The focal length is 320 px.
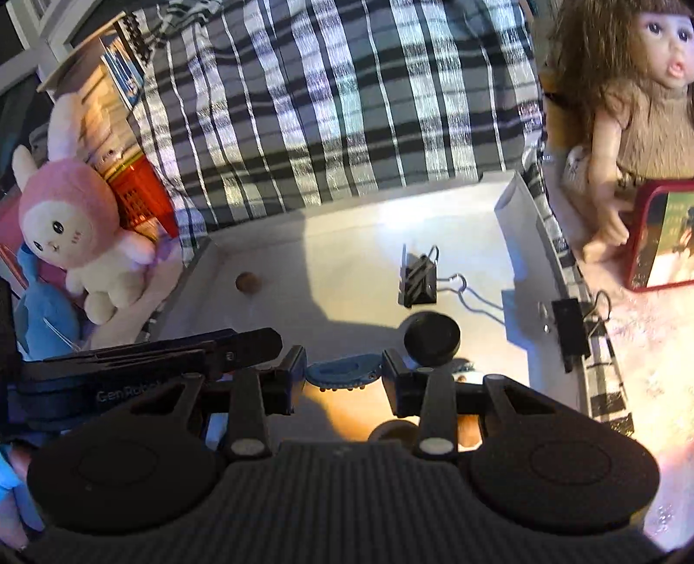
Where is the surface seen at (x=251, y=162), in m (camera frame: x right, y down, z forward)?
(-0.085, -0.105, 0.277)

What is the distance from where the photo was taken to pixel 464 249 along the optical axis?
0.22 meters

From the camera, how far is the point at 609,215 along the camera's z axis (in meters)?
0.15

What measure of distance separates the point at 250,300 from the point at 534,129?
27.2 cm

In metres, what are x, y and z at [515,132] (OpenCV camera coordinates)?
(0.130, -0.109, 0.204)

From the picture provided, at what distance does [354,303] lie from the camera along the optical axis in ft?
0.75

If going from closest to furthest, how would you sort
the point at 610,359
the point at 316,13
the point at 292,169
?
the point at 610,359 → the point at 316,13 → the point at 292,169

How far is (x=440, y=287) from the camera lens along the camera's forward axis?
8.27 inches

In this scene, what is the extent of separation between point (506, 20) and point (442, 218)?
0.537ft

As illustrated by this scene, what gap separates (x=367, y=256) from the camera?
25.3 cm

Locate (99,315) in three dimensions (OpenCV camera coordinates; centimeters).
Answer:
(-34.6, 5.5, 36.2)

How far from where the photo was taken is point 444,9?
17.0 centimetres

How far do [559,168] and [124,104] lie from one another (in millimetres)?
488

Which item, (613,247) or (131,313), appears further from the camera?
(131,313)

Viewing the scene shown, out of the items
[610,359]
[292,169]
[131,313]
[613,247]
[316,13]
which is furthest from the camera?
[131,313]

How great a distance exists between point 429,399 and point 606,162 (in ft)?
0.73

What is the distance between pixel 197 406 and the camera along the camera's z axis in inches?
2.81

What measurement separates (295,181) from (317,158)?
30 millimetres

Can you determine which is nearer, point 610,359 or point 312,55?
point 610,359

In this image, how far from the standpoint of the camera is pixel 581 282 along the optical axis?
6.69 inches

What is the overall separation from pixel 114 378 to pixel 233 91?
25.7 cm

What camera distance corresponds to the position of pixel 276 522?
1.47 inches

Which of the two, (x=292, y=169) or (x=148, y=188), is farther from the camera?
(x=148, y=188)
